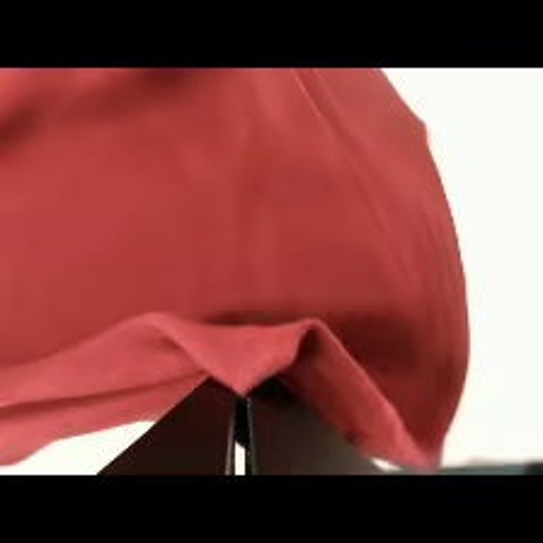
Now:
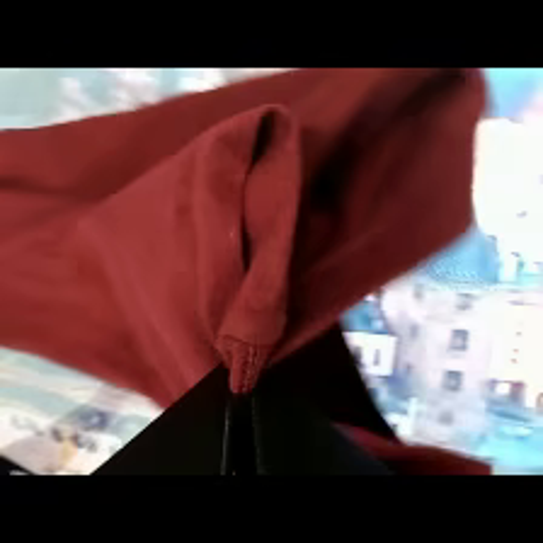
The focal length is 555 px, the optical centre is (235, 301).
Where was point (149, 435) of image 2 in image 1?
on the gripper
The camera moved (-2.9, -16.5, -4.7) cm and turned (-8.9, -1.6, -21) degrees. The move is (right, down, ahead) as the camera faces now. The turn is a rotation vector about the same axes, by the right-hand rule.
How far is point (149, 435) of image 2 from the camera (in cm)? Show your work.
Same point in image 1: it moves with the camera, so can't triangulate
Depth ≈ 14.7 cm
